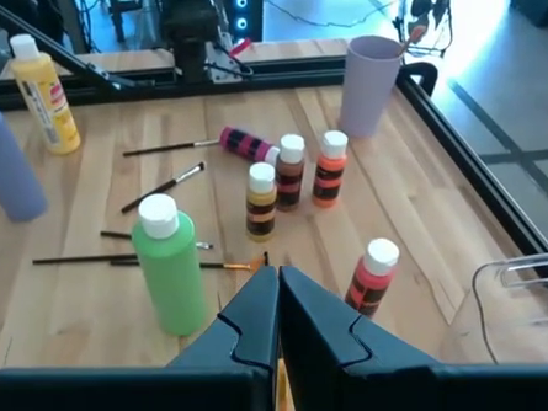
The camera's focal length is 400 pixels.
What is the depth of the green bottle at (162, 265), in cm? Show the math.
Real span ≈ 4.5 cm
Edges: (142, 269), (198, 260)
Span in the image = √((198 - 142)² + (269 - 260)²) = 57 px
Distance = focal length × real span / span in the image = 400 × 4.5 / 57 = 31.6 cm
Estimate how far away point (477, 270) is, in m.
0.435
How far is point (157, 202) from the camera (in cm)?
30.0
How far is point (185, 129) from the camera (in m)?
0.630
